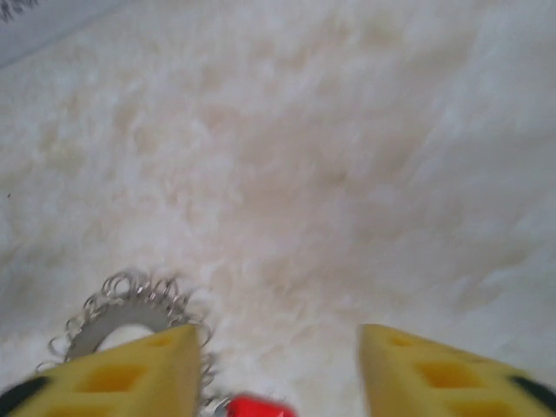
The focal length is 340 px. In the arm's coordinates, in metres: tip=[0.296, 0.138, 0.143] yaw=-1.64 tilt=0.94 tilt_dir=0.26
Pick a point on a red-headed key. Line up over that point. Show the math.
Red-headed key: pixel (244, 404)
Spot straight below the gripper: (369, 352)
Offset right in the image ≈ -0.081 m
Offset up in the image ≈ -0.030 m
Image right, in the arm's axes = (cos(yaw), sin(yaw)) = (cos(-1.64), sin(-1.64)) = (-0.069, -0.998)
Image up, in the arm's axes = (-sin(yaw), cos(yaw)) = (0.998, -0.069)
Move = offset right × image right + offset up × image up = -0.081 × (-0.069, -0.998) + (-0.030) × (0.998, -0.069) = (-0.024, 0.083) m
Target = tip + move = (0.296, 0.138) + (-0.024, 0.083) = (0.272, 0.221) m
Distance to move = √((-0.024)² + 0.083²) = 0.086 m
Lined up before moving (within 0.02 m)? 0.086 ≥ 0.02, so no
